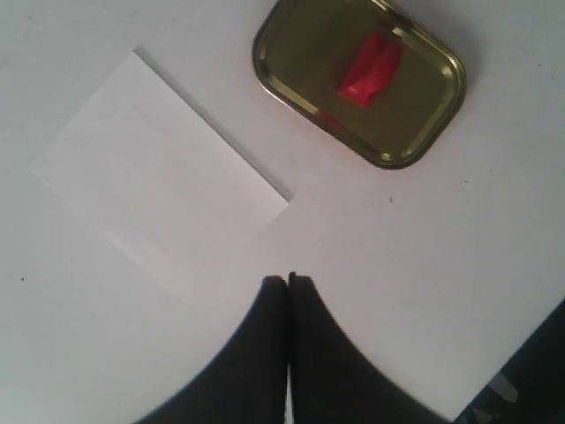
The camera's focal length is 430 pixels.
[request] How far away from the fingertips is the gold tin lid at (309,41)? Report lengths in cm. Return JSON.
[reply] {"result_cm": 20.5}
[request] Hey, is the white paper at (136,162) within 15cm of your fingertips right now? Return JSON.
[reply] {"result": false}
